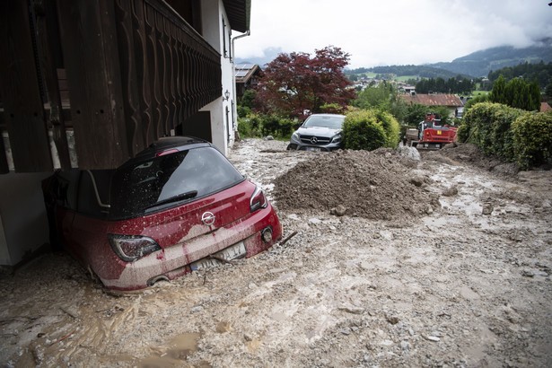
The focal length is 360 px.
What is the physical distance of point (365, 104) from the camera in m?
32.2

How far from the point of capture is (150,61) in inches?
127

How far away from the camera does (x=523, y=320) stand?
310cm

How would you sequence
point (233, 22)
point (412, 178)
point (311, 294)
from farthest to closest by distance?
point (233, 22)
point (412, 178)
point (311, 294)

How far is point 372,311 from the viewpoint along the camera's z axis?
327 cm

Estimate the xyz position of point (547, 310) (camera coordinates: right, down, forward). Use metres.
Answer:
(2.45, 1.14, 3.25)

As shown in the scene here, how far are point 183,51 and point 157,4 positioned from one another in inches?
58.2

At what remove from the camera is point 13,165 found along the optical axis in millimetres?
2576

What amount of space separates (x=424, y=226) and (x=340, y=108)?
1676cm

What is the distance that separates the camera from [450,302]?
341 centimetres

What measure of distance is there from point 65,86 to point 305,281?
3399 millimetres

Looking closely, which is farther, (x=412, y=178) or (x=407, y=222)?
(x=412, y=178)

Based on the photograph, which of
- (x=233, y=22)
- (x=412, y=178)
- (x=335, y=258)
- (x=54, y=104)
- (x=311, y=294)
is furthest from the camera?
(x=233, y=22)

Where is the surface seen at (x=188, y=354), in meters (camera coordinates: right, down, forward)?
(-0.69, 1.34, 2.84)

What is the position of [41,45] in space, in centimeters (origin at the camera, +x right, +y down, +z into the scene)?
(-156, -92, 240)

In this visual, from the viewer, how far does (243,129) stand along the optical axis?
2367 centimetres

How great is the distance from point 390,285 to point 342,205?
2.88 metres

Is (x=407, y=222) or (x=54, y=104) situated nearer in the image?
(x=54, y=104)

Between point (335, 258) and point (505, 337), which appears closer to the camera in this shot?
point (505, 337)

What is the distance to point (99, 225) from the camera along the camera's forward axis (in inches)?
144

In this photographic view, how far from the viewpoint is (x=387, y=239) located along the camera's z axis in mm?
5211

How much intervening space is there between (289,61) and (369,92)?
17855 millimetres

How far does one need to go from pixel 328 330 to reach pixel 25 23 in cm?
315
